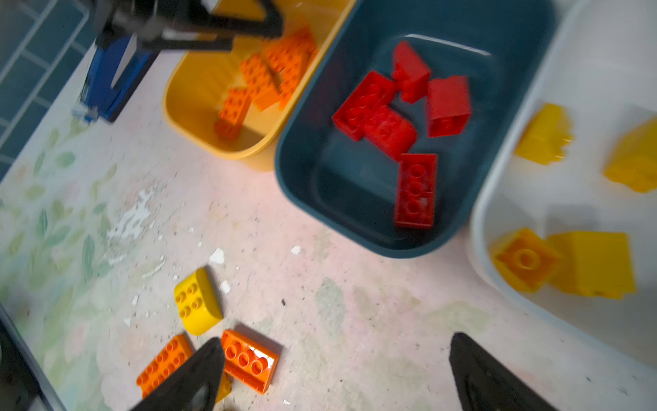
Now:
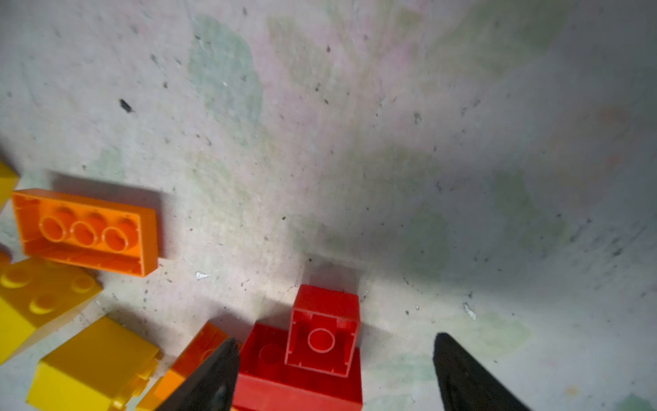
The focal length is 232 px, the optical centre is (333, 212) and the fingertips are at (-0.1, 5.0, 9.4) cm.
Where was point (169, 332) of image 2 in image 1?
out of view
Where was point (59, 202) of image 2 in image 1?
[236, 338]
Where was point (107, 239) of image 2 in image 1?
[252, 367]
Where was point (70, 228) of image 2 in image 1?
[238, 355]
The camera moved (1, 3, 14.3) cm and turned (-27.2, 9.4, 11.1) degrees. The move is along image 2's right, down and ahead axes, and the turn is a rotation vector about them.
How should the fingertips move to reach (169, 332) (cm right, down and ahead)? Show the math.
In image 1: out of view, so can't triangulate
Depth ≈ 14.2 cm
Right of the camera ≈ -10.1 cm
Down from the camera ≈ 6.8 cm
From the fingertips = (right, down, depth) - fingertips = (-10.1, 6.8, 14.2) - (-0.1, 5.0, 9.4) = (-10.0, 1.8, 4.8) cm
Is that point where the fingertips would close? no
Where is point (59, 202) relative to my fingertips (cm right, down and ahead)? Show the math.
In image 1: (236, 338)
Lens distortion: small
Corrected for the turn = (236, 338) rotated by (27.2, -9.4, -11.1) degrees = (220, 240)
Shift in x = 220 - 59 = 161 px
Pixels from centre = 220 - 333 = -113 px
Depth = (focal length × move right - pixels from centre × move ahead) / shift = (232 × 1 - (-113) × 14.3) / 161 = (232 - (-1615.9)) / 161 = 1847.9 / 161 = 11.5 cm
Right of the camera = (x - centre x) × depth / focal length = (59 - 333) × 11.5 / 232 = -13.6 cm
Down from the camera = (y - centre y) × depth / focal length = (202 - 212) × 11.5 / 232 = -0.5 cm
From the fingertips = (right, down, depth) - fingertips = (-13.6, -0.5, 11.5) - (-0.1, 5.0, 9.4) = (-13.5, -5.5, 2.1) cm
Is that point where the fingertips would close? no
